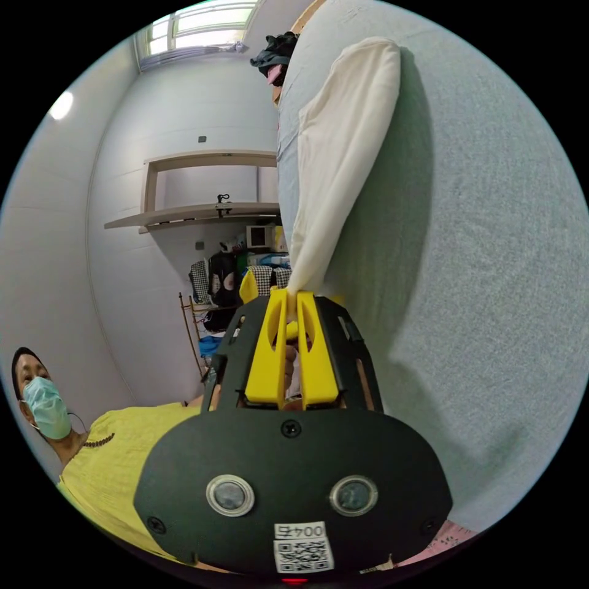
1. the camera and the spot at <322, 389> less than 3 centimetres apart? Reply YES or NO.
NO
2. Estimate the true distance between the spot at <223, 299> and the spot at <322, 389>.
161.0 centimetres
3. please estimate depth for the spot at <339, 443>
4.1 centimetres
